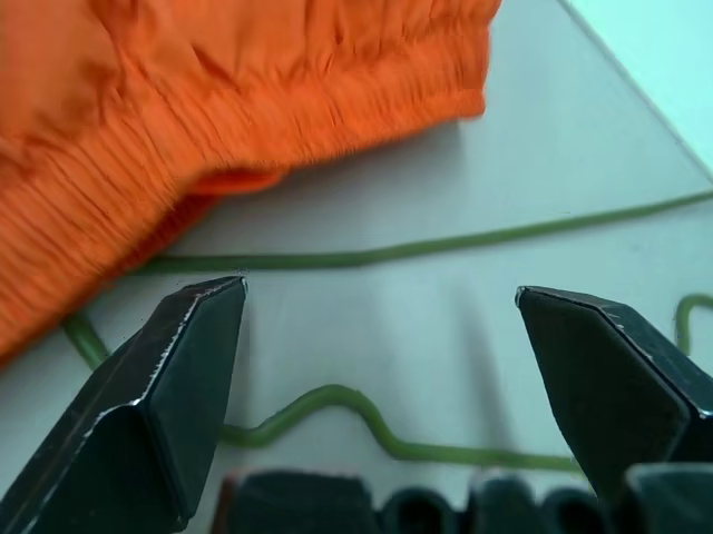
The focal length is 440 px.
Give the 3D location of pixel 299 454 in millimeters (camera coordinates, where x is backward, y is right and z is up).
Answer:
(-105, -12, -45)

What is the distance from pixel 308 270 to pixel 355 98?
0.157 ft

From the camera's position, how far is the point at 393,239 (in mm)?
134

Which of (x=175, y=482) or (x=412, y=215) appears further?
(x=412, y=215)

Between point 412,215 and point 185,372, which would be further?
point 412,215

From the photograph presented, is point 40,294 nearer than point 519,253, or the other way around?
point 40,294

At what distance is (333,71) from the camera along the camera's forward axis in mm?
115

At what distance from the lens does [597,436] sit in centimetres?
7.4

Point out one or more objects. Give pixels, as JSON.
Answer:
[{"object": "hanger", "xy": [334, 261]}]

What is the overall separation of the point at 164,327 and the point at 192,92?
57 mm

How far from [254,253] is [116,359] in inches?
2.26

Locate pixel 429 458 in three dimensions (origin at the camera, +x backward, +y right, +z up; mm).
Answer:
(-115, 21, -50)

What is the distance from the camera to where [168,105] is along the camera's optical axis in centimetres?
9.5

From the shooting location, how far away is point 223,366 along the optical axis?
83 millimetres

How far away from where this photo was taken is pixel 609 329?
7.1cm

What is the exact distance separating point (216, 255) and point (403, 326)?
5.5 centimetres

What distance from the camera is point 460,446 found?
0.119m

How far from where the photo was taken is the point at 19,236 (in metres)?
0.082
